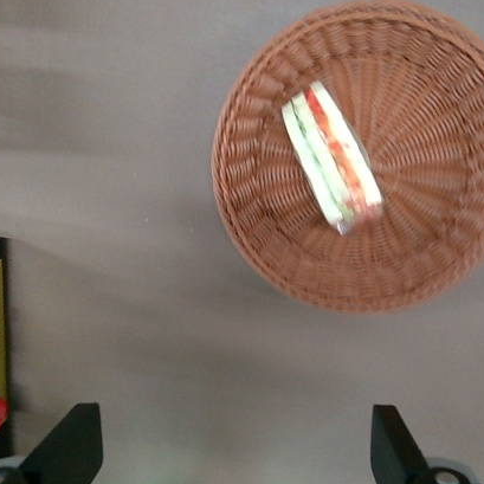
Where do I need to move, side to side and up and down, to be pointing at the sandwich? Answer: Just 6.4 cm right and 10.2 cm up.
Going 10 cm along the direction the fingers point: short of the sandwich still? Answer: yes
